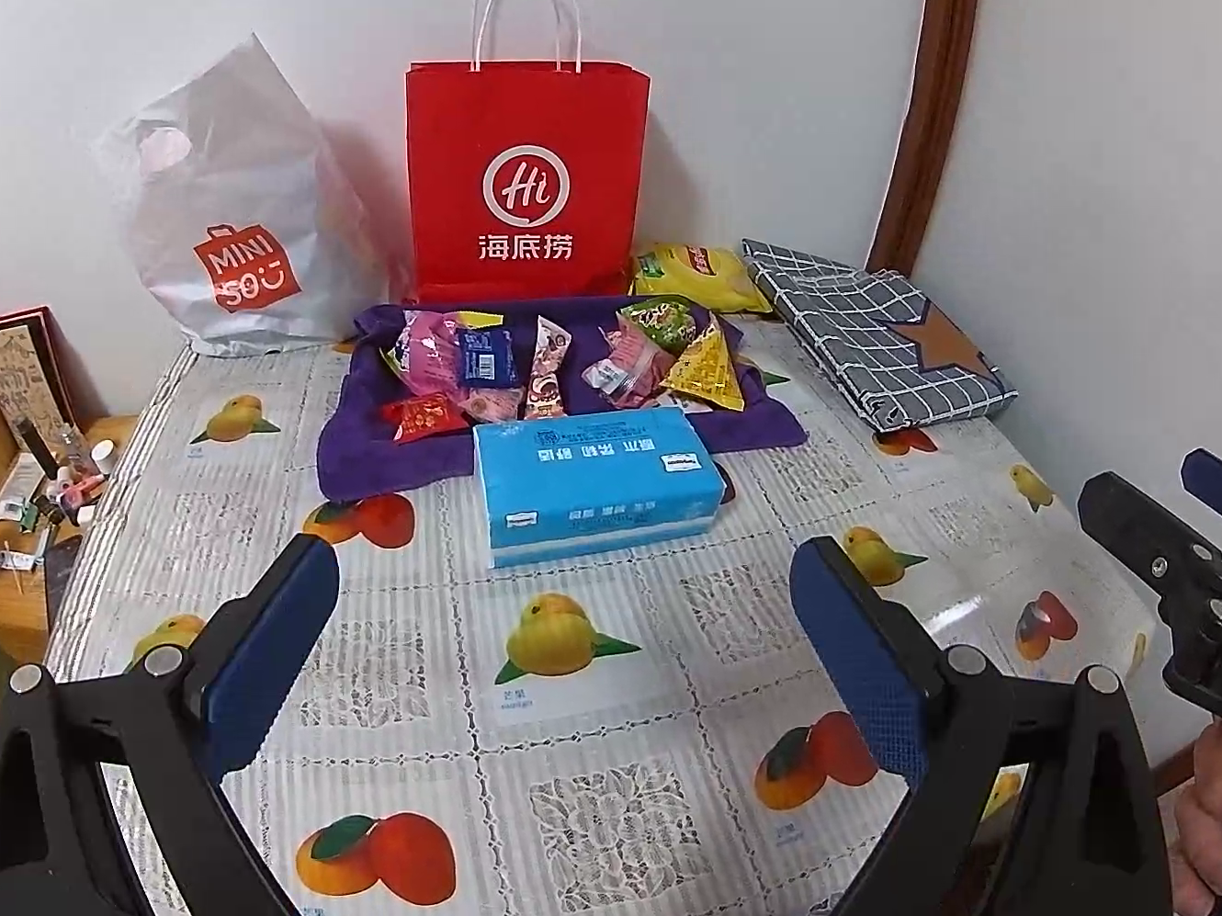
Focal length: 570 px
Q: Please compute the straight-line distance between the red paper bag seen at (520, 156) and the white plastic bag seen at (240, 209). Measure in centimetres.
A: The red paper bag seen at (520, 156) and the white plastic bag seen at (240, 209) sit about 26.4 cm from each other.
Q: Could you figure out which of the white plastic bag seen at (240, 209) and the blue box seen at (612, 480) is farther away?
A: Comparing the white plastic bag seen at (240, 209) with the blue box seen at (612, 480), the object at greater depth is the white plastic bag.
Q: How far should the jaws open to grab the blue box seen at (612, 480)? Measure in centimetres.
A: The width across the blue box seen at (612, 480) works out to 9.2 cm.
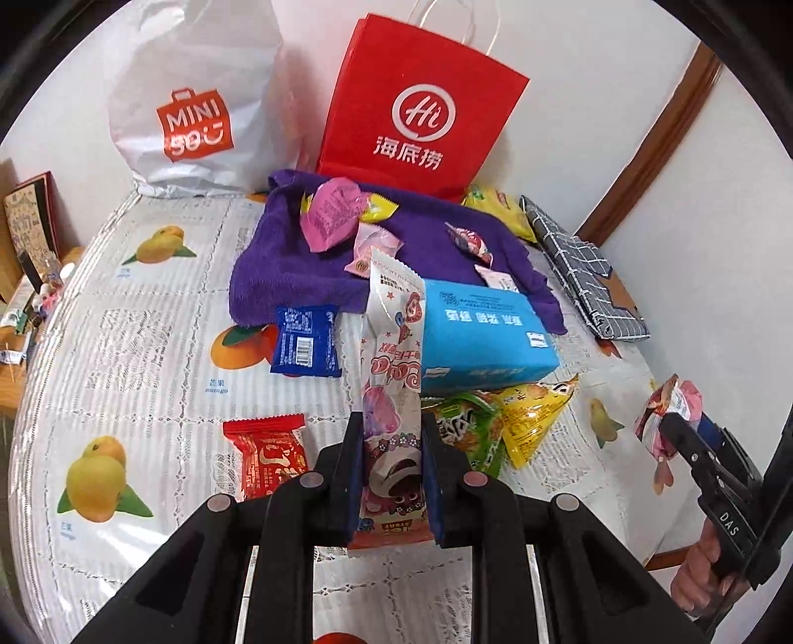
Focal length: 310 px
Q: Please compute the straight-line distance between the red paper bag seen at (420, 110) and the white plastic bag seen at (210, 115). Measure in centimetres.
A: The red paper bag seen at (420, 110) and the white plastic bag seen at (210, 115) sit about 25.5 cm from each other.
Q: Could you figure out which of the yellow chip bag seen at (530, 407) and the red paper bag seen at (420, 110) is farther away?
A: Comparing the yellow chip bag seen at (530, 407) with the red paper bag seen at (420, 110), the object at greater depth is the red paper bag.
